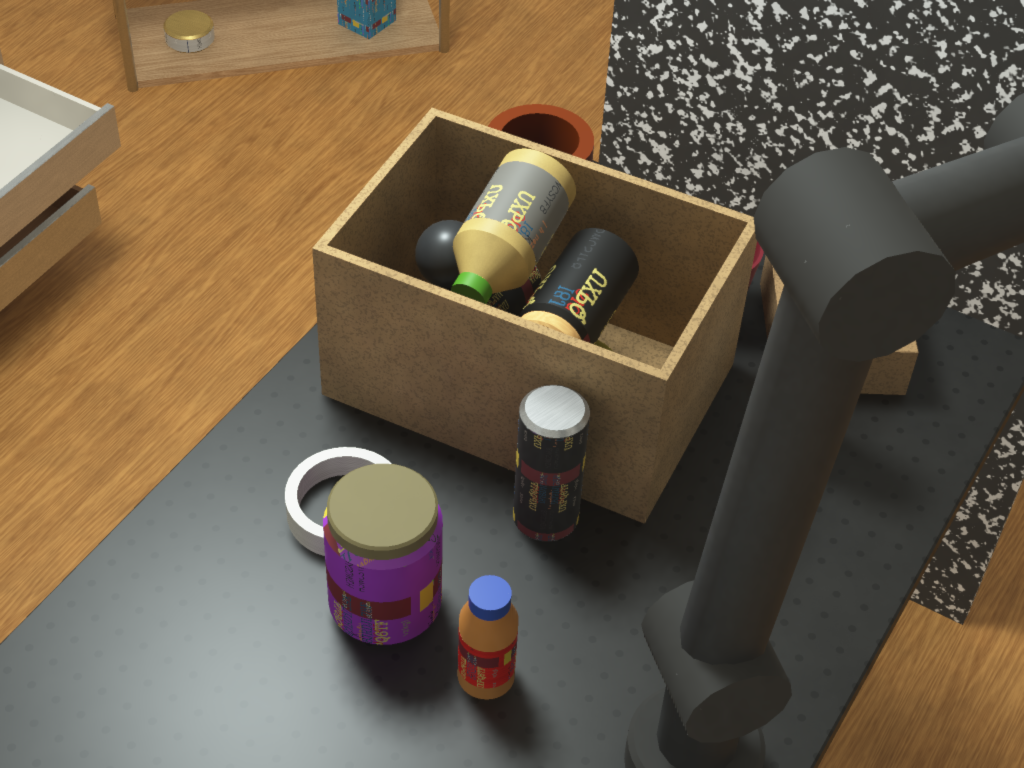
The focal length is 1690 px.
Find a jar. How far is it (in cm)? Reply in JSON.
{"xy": [383, 553], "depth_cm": 119.5}
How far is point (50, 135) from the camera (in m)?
2.35
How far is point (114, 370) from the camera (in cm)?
242.6
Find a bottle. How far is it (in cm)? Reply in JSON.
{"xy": [511, 224], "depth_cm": 133.2}
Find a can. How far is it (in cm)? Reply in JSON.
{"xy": [550, 462], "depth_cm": 127.4}
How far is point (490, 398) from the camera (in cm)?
134.9
